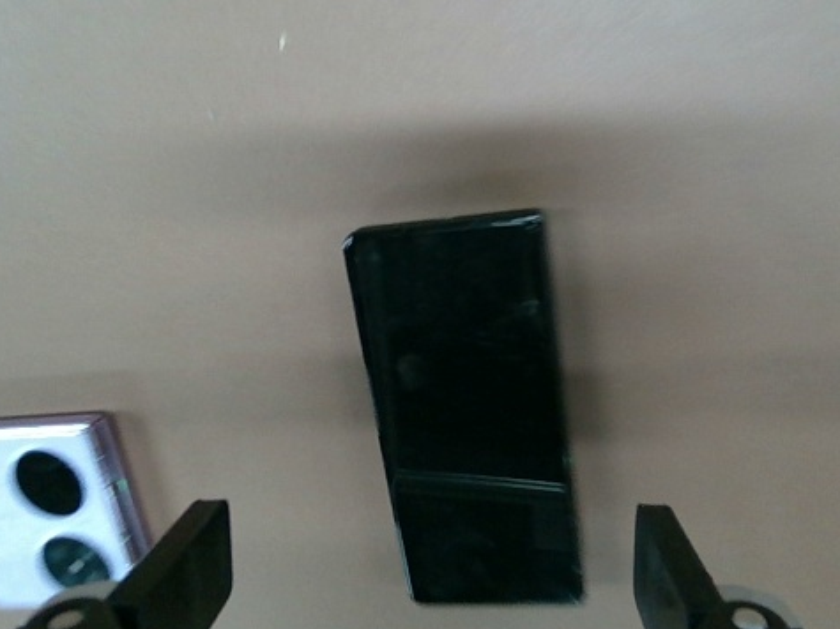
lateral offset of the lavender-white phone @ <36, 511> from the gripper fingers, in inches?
Left: 6.8 in.
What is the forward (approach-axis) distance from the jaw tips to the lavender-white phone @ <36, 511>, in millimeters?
~113 mm.
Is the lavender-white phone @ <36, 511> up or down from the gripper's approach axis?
Down.
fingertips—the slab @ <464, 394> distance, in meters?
~0.078 m.
